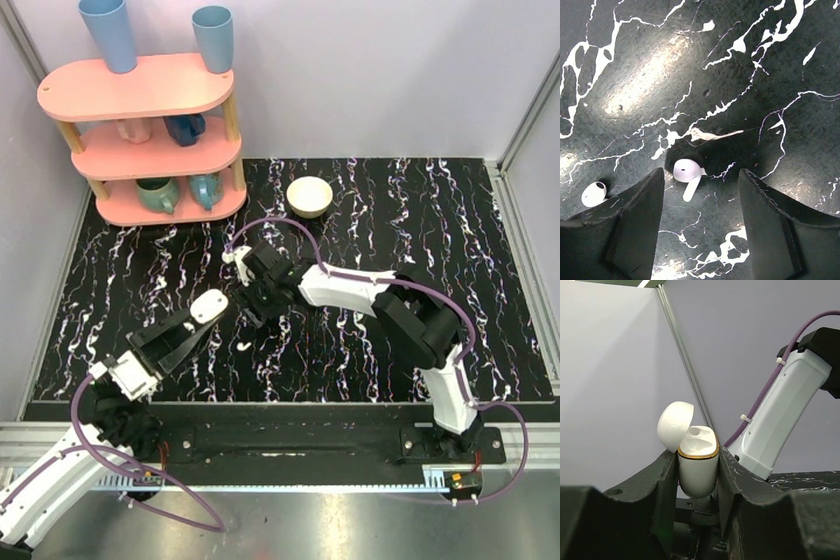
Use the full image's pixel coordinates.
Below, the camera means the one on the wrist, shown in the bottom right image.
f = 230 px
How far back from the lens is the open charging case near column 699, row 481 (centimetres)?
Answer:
11.6 cm
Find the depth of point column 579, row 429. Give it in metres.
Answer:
0.704 m
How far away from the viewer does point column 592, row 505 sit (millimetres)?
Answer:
35 mm
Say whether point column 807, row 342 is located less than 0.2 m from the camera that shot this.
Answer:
No
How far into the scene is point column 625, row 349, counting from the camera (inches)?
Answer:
34.3 in
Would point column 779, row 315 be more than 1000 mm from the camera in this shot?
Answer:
No
